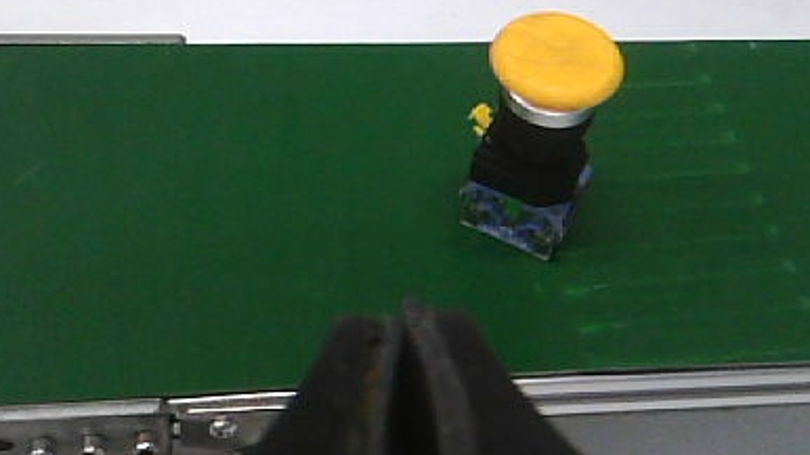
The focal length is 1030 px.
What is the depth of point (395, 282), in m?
0.330
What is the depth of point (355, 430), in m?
0.085
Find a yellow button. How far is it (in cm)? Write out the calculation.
Location: (552, 59)
Opposite edges: (506, 26), (611, 96)
Size in the image = √((611 - 506)² + (96 - 26)²) = 126 px
Physical size ≈ 3.8 cm
Depth = focal length × physical size / size in the image = 1030 × 3.8 / 126 = 31.1 cm
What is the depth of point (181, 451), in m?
0.300
